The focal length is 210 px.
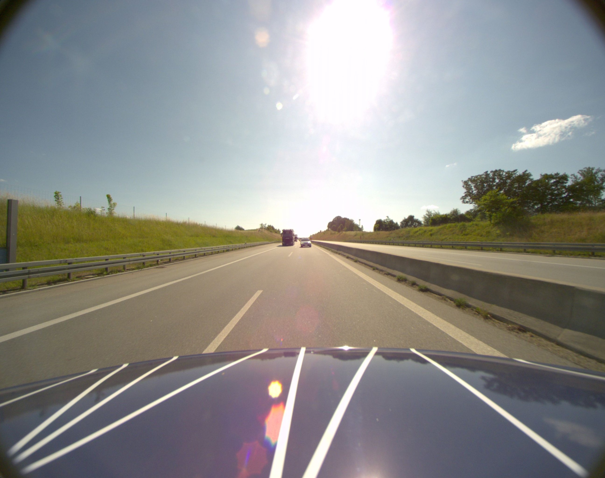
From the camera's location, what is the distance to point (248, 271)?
11.2m

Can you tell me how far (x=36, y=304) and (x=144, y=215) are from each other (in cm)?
1785

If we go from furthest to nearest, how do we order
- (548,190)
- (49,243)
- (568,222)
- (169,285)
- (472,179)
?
(472,179)
(548,190)
(568,222)
(49,243)
(169,285)

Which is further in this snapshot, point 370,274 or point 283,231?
point 283,231

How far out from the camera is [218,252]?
25.1 meters

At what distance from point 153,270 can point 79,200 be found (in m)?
9.81

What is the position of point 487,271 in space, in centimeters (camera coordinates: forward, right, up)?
(1029, 892, -146)

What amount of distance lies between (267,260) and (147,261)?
7.45 metres

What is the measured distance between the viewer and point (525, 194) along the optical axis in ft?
209

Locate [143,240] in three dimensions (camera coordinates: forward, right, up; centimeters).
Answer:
(1745, -1318, 6)

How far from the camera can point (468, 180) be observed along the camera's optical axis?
2880 inches

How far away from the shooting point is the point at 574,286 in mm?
7092

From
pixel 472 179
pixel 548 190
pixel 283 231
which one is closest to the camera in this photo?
pixel 283 231

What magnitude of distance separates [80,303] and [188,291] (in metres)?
2.77

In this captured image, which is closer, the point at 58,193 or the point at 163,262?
the point at 163,262

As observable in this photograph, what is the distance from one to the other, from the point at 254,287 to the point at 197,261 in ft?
39.5

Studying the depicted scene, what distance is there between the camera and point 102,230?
15.1 meters

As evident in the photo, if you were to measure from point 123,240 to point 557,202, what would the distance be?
10195 cm

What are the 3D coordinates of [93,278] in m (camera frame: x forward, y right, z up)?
(9.62, -9.50, -1.67)

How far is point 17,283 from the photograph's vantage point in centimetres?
681

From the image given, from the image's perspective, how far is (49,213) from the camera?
13.2 meters

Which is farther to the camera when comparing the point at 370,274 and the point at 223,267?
the point at 223,267

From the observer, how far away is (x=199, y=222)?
33.2m
